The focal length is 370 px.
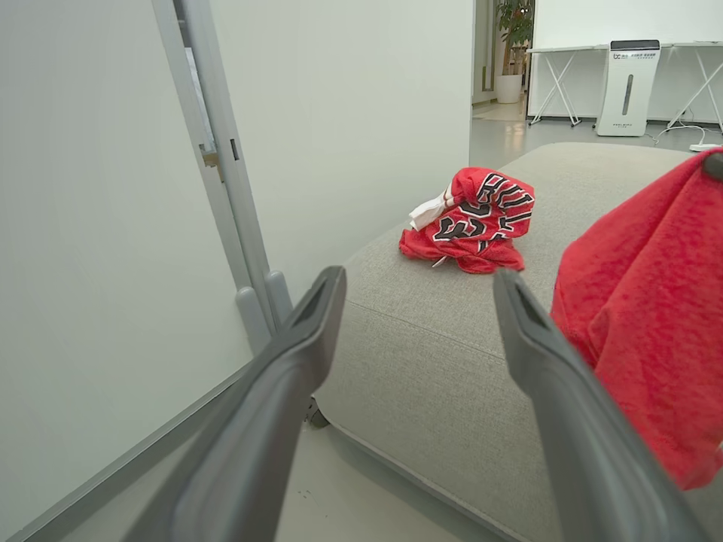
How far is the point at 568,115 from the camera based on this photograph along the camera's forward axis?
3.57 m

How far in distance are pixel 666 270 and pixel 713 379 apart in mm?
55

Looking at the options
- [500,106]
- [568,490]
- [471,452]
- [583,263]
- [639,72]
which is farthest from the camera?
[500,106]

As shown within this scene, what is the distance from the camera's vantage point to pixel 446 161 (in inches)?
48.45

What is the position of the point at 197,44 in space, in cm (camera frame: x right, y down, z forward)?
(-24.6, -34.3, 56.9)

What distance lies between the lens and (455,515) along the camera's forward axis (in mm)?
537

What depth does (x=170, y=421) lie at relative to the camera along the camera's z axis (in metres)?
0.68

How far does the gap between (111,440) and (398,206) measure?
81.0 cm

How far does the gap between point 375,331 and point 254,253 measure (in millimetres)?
376

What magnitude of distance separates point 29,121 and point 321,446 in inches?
24.39

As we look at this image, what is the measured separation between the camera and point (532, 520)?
36.7 cm

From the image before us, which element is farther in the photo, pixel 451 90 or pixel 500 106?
pixel 500 106

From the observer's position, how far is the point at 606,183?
65.5cm

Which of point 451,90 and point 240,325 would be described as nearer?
point 240,325

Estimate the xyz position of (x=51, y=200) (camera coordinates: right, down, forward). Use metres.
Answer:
(-0.379, -0.087, 0.483)

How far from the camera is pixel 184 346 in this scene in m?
0.67

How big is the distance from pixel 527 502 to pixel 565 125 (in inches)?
162.12

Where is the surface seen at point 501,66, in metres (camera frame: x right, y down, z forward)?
(1.870, -2.759, 4.659)

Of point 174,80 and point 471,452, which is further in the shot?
point 174,80

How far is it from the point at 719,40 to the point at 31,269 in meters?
4.08

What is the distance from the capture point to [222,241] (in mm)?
676

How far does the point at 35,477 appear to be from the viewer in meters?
0.54

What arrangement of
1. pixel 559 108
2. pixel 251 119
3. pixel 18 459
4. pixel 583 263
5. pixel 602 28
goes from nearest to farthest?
pixel 583 263 → pixel 18 459 → pixel 251 119 → pixel 602 28 → pixel 559 108
